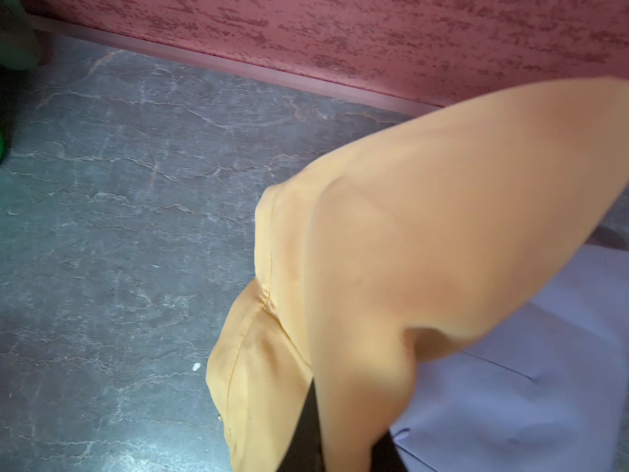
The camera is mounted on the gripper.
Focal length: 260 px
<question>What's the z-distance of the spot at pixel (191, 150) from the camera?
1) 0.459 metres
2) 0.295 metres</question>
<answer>2)</answer>
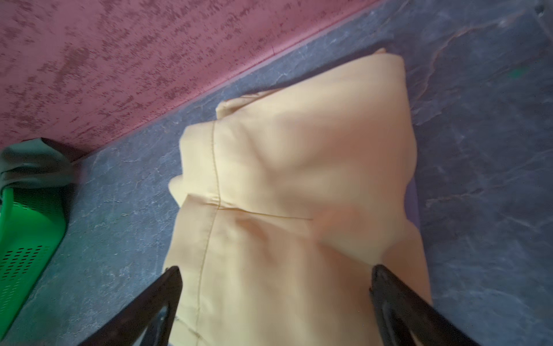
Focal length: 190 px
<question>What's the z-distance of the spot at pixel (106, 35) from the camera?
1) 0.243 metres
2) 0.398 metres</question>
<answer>1)</answer>
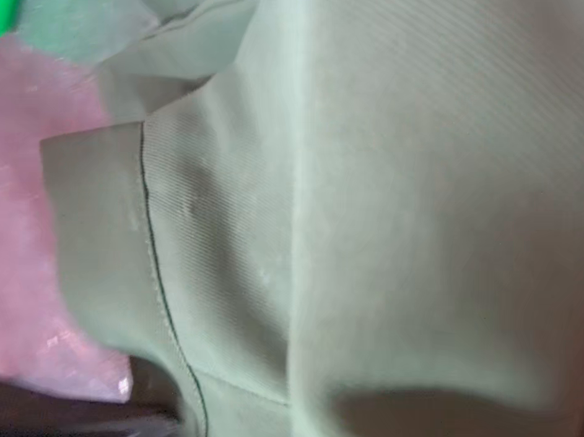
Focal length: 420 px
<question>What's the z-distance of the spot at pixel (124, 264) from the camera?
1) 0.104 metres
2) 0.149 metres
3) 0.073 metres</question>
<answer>2)</answer>
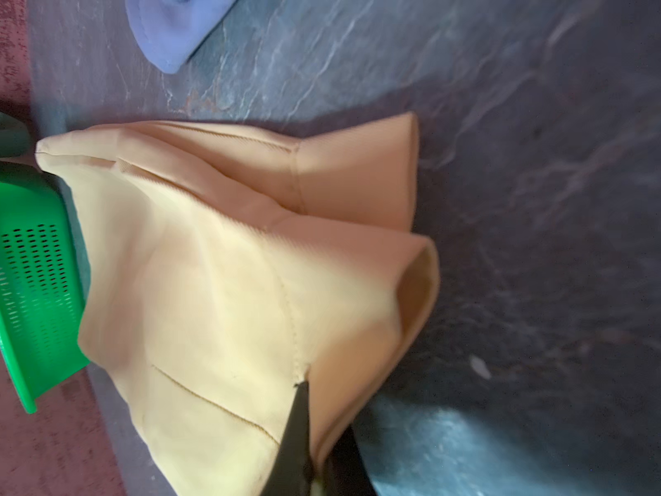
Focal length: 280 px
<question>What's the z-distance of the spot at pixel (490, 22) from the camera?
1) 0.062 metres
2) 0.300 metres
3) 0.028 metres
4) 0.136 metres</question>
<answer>1)</answer>
